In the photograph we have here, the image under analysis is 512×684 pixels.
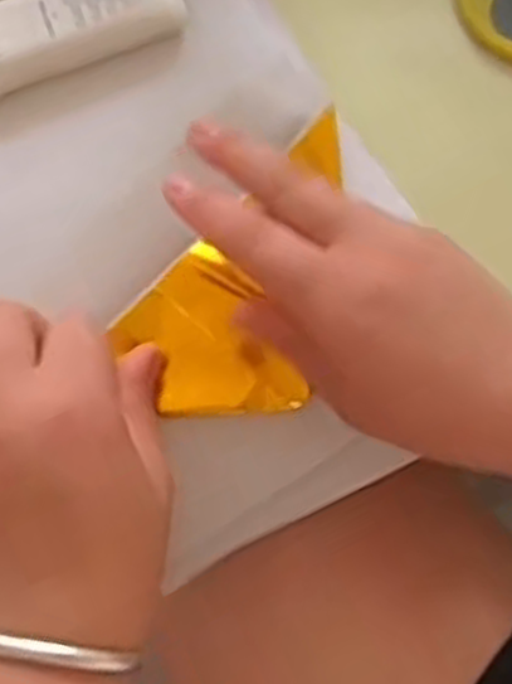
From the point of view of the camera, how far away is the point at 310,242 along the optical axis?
34.0cm

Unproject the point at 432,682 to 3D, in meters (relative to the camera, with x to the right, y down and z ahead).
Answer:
(0.071, 0.133, 0.417)

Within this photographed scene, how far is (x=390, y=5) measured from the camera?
1.492ft

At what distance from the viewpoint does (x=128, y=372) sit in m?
0.377

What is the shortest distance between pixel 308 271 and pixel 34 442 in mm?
102

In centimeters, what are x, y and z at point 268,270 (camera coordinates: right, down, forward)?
(0.4, -2.5, 33.8)

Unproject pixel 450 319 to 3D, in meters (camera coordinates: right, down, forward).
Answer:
(0.065, -0.008, 0.333)

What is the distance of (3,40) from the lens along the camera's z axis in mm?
428

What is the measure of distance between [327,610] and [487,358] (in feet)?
0.455

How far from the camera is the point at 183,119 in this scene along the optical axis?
42.6 centimetres

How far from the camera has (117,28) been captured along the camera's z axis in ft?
1.414

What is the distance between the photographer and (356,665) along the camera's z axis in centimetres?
41.6

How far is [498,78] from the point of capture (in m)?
0.441

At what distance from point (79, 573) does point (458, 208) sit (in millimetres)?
225

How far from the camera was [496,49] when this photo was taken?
0.443m
